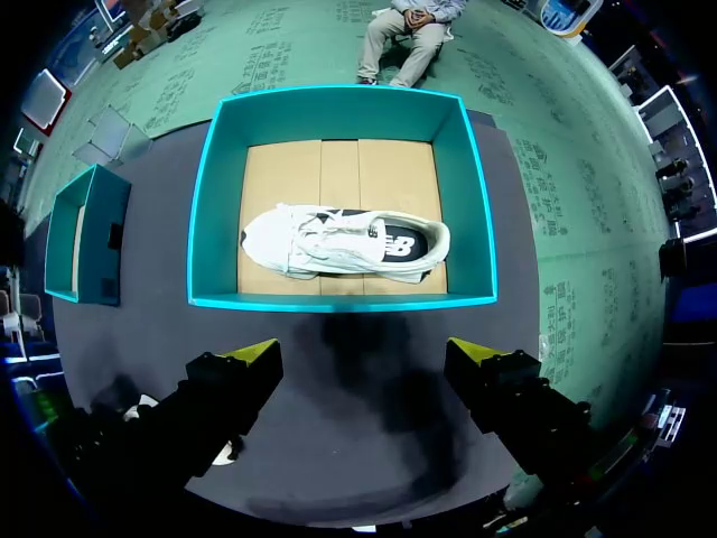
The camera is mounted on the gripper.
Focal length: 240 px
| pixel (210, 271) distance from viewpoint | 27 centimetres. |
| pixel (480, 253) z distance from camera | 28 centimetres. |
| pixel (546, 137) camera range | 142 centimetres. |
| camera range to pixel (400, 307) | 24 centimetres. |
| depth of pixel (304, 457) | 33 centimetres. |
